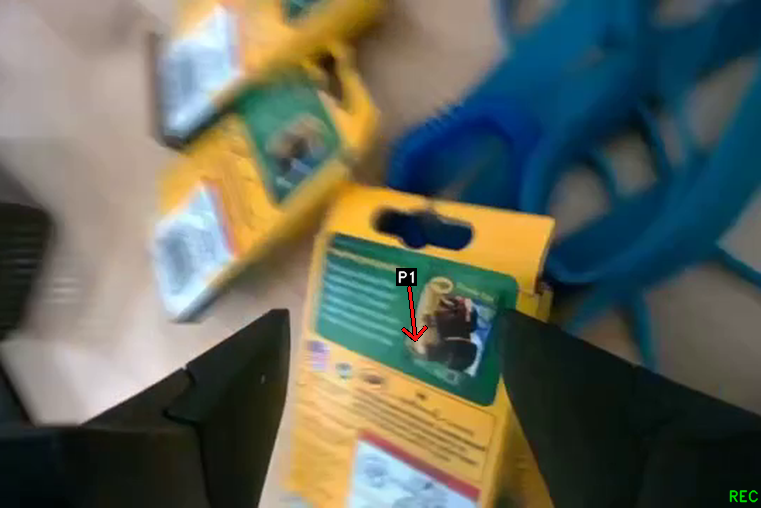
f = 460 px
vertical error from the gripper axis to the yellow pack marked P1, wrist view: down: 0.006 m
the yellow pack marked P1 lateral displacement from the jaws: right: 0.005 m
